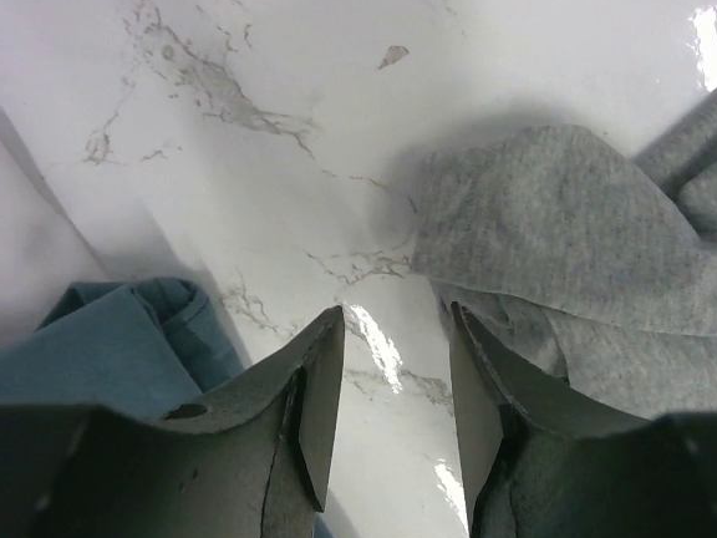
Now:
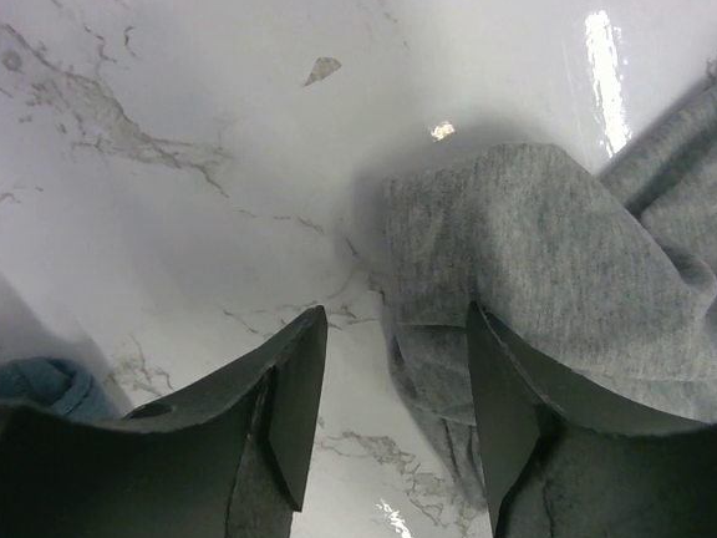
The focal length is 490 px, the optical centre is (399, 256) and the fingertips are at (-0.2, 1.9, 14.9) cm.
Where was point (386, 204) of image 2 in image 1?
[424, 169]
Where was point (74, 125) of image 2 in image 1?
[205, 100]
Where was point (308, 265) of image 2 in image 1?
[376, 219]
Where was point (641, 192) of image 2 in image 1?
[686, 166]
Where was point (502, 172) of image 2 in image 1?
[526, 151]
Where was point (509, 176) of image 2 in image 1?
[532, 154]
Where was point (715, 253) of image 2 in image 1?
out of view
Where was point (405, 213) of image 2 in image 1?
[438, 178]
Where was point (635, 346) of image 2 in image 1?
[641, 301]
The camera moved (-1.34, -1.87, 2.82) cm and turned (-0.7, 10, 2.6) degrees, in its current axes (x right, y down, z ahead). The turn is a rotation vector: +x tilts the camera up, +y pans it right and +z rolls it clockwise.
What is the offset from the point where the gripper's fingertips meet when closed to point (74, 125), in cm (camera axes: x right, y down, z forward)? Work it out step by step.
In image 1: (205, 100)
Lens distortion: small
Without the rotation = (205, 100) rotated by (0.7, -10, -2.6) degrees = (88, 90)
Shift in y = 90 − 125 = -35 px
Pixels from centre = 90 − 256 = -166 px
Depth = (focal length × move down − pixels from centre × move ahead) / shift = (490 × (-1.87) − (-166) × 2.82) / (-35) = (-916.3 − (-468.12)) / (-35) = -448.18 / (-35) = 12.8 cm
Right of the camera = (x − centre x) × depth / focal length = (74 − 399) × 12.8 / 490 = -8.5 cm
Down from the camera = (y − centre y) × depth / focal length = (125 − 256) × 12.8 / 490 = -3.4 cm
Offset = (right, down, depth) − fingertips = (-8.5, -3.4, 12.8) − (-0.2, 1.9, 14.9) = (-8.3, -5.3, -2.1) cm
Is that point where the fingertips would close? no
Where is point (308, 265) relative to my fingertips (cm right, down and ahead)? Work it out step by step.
In image 1: (376, 219)
Lens distortion: small
Without the rotation = (376, 219) rotated by (0.7, -10, -2.6) degrees = (287, 215)
Shift in y = 215 − 265 = -50 px
Pixels from centre = 215 − 256 = -41 px
Depth = (focal length × move down − pixels from centre × move ahead) / shift = (490 × (-1.87) − (-41) × 2.82) / (-50) = (-916.3 − (-115.62)) / (-50) = -800.68 / (-50) = 16.0 cm
Right of the camera = (x − centre x) × depth / focal length = (308 − 399) × 16.0 / 490 = -3.0 cm
Down from the camera = (y − centre y) × depth / focal length = (265 − 256) × 16.0 / 490 = 0.3 cm
Offset = (right, down, depth) − fingertips = (-3.0, 0.3, 16.0) − (-0.2, 1.9, 14.9) = (-2.8, -1.6, 1.1) cm
Is that point where the fingertips would close? no
